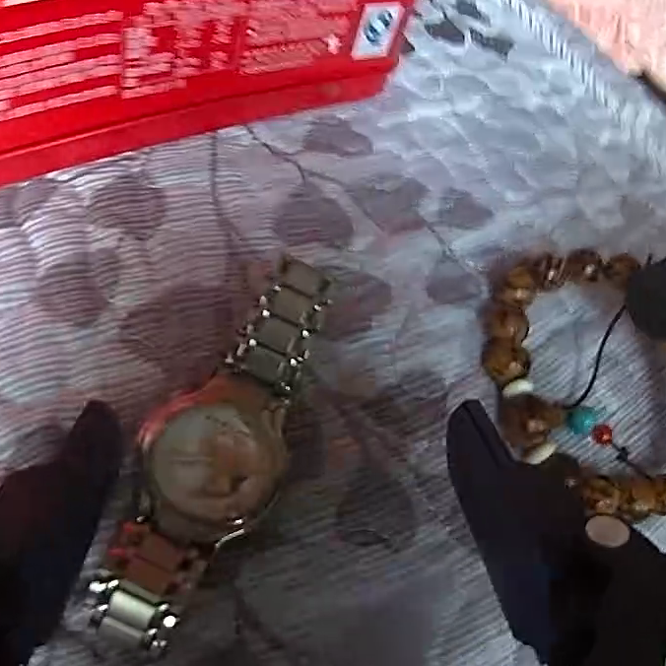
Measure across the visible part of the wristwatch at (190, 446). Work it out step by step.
True size ~ 2.9 cm
Opposite edges: (141, 430), (281, 476)
Size in the image = sqrt((281 - 141)**2 + (476 - 430)**2) = 147 px
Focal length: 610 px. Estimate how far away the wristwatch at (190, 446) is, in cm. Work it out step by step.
Depth = focal length * true size / size in the image = 610 * 2.9 / 147 = 12.0 cm
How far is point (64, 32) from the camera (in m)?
0.128
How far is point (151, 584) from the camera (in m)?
0.096
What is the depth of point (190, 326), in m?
0.142
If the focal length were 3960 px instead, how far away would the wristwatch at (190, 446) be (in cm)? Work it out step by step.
Depth = focal length * true size / size in the image = 3960 * 2.9 / 147 = 78.1 cm
